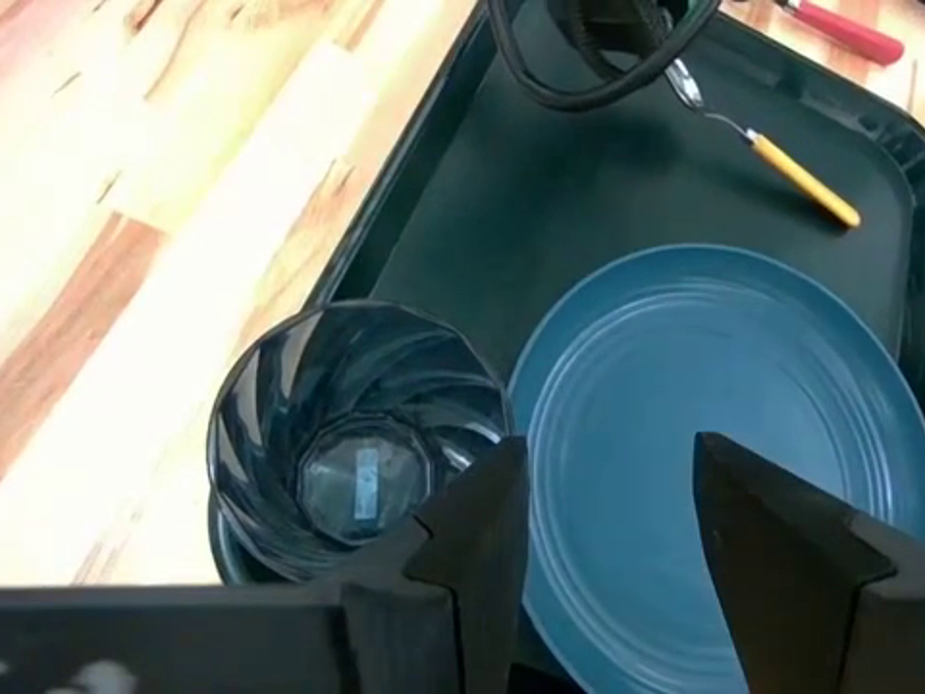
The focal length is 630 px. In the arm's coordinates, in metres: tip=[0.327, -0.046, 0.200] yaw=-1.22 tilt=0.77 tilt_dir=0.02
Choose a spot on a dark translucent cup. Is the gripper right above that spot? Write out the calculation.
Dark translucent cup: pixel (361, 407)
Going straight down, the gripper lands at: (446, 548)
Error right in the image ≈ -0.045 m
Error up in the image ≈ 0.057 m
Image right, in the arm's axes = (cos(yaw), sin(yaw)) = (cos(-1.22), sin(-1.22)) = (0.344, -0.939)
Image up, in the arm's axes = (-sin(yaw), cos(yaw)) = (0.939, 0.344)
Move = error right × image right + error up × image up = -0.045 × (0.344, -0.939) + 0.057 × (0.939, 0.344) = (0.038, 0.062) m
Target = tip + move = (0.327, -0.046) + (0.038, 0.062) = (0.365, 0.016) m
Distance to move = √(0.038² + 0.062²) = 0.073 m
Lined up (within 0.02 m)? 0.073 ≥ 0.02, so no
